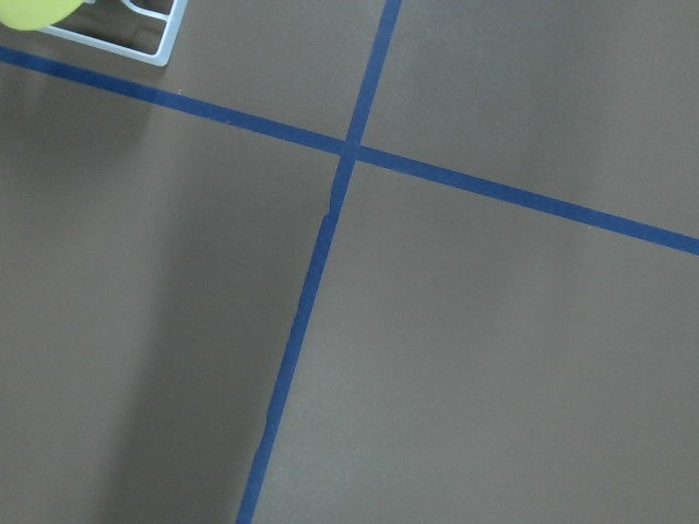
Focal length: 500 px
The camera is separated from the spot at (618, 248) by 32.2 centimetres.
The spot at (85, 229) is at a depth of 33.0 centimetres.
A straight line from the spot at (618, 248) to the spot at (85, 229) would be 34.4 centimetres long.
The 3D distance between the spot at (335, 95) and the spot at (181, 213) comes to 12.5 centimetres.
The spot at (459, 296) is at a depth of 32.4 centimetres.
The spot at (181, 213) has a depth from the camera of 32.8 centimetres.
Along the camera's viewing axis, the spot at (413, 382) is 32.6 centimetres out.
distance from the spot at (413, 382) to the spot at (459, 296) is roughly 6.3 centimetres
